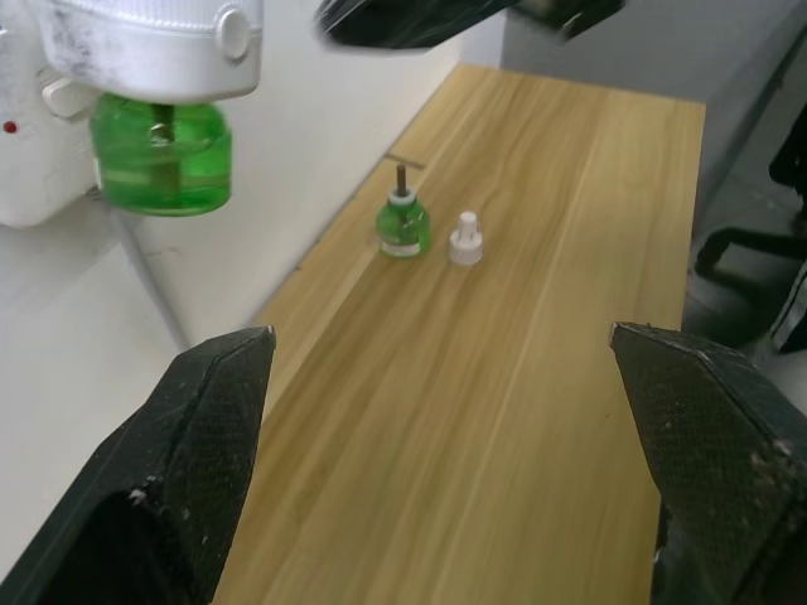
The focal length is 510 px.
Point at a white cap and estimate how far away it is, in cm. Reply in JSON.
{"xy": [464, 238], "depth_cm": 40.6}
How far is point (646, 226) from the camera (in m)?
0.43
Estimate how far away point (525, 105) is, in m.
0.58
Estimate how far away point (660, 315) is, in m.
0.36
